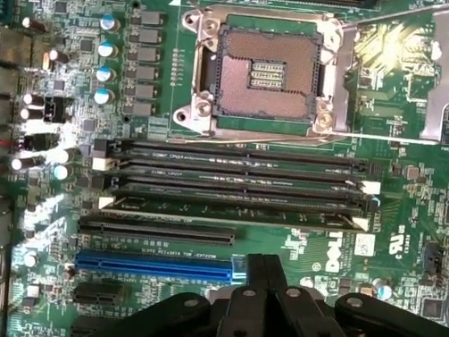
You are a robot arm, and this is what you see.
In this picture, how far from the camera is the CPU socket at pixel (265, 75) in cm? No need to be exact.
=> 21 cm
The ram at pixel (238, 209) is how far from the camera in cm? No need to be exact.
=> 20 cm
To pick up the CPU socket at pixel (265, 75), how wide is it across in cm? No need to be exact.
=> 6 cm
